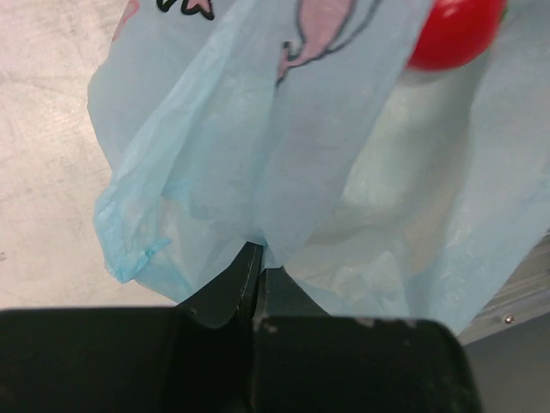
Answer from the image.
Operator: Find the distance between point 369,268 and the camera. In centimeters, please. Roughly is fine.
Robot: The camera is 30 cm from point 369,268.
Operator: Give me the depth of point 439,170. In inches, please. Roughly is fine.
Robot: The depth is 11 in.
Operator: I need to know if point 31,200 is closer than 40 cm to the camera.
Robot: Yes.
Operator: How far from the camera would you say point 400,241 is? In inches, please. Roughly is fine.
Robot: 12 in, roughly.
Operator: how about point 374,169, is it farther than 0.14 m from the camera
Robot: Yes.
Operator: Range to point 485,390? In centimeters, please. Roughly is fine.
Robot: Maybe 36 cm.
